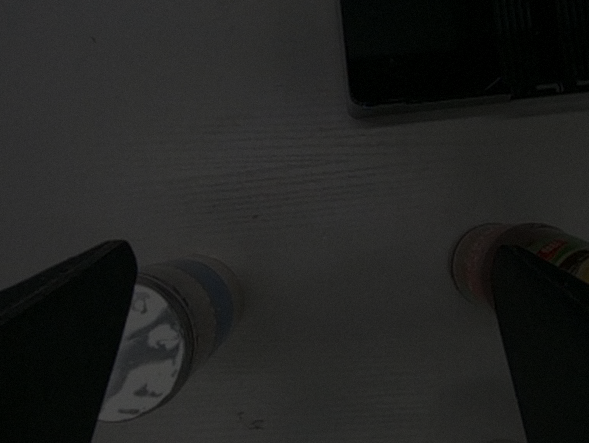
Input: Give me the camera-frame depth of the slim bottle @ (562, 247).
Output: about 23.7 centimeters
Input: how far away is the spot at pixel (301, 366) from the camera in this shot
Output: about 38.9 centimeters
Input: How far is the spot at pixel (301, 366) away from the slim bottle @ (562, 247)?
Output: about 20.1 centimeters
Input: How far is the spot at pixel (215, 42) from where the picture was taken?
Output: about 39.3 centimeters
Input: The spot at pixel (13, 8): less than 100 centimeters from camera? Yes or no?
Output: yes
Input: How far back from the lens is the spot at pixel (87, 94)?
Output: about 39.8 centimeters
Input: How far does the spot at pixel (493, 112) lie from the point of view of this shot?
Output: about 38.1 centimeters
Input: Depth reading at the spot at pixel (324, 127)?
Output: about 38.8 centimeters
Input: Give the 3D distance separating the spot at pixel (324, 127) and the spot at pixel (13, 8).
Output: about 22.0 centimeters
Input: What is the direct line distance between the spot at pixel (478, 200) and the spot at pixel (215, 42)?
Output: about 19.9 centimeters
